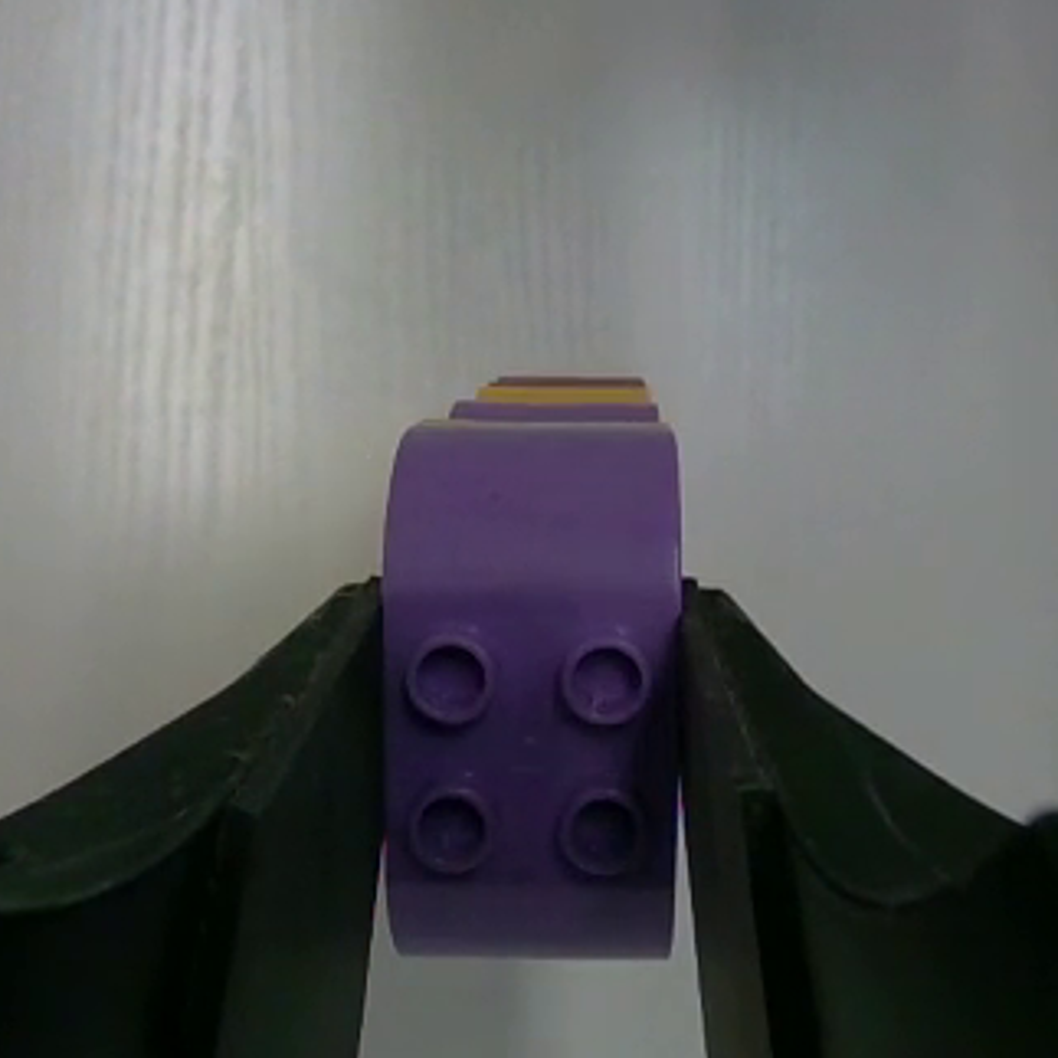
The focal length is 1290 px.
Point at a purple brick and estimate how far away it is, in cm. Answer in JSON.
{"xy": [532, 535], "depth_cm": 13.7}
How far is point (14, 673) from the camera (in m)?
0.269
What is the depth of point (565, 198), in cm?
30.9
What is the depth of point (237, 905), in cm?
8.0
